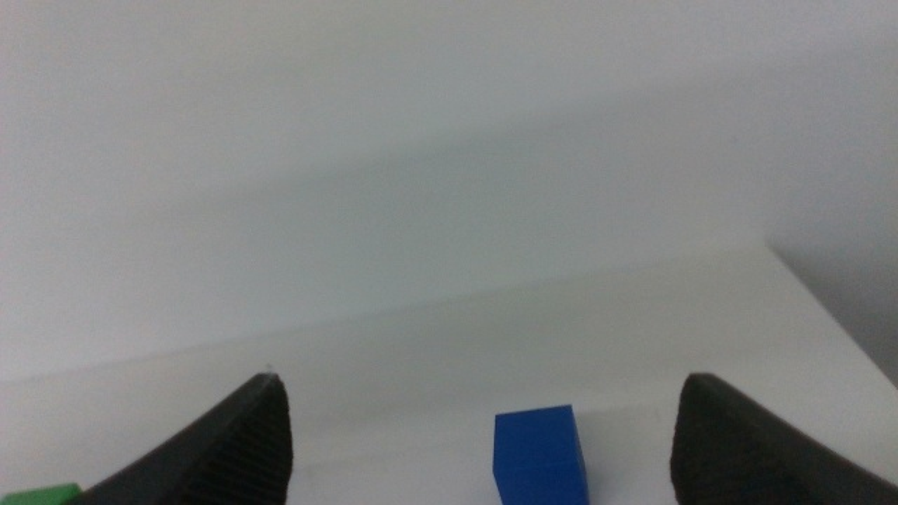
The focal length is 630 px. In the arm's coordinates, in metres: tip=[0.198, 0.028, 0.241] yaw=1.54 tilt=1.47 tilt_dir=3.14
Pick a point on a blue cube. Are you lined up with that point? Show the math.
Blue cube: at (540, 456)
Going straight down, the gripper lands: below the image
Gap right in the image: about 0.004 m
Gap up in the image: about 0.178 m
Image right, in the arm's axes = (cos(yaw), sin(yaw)) = (cos(1.54), sin(1.54)) = (0.031, 1.000)
Image up, in the arm's axes = (-sin(yaw), cos(yaw)) = (-1.000, 0.031)
Move = gap right * image right + gap up * image up = 0.004 * (0.031, 1.000) + 0.178 * (-1.000, 0.031) = (-0.178, 0.010) m
New position = tip + move = (0.198, 0.028) + (-0.178, 0.010) = (0.020, 0.038) m
Length of the move = sqrt((-0.178)^2 + 0.010^2) = 0.178 m
Lined up (within 0.02 m)? 0.178 >= 0.02, so no
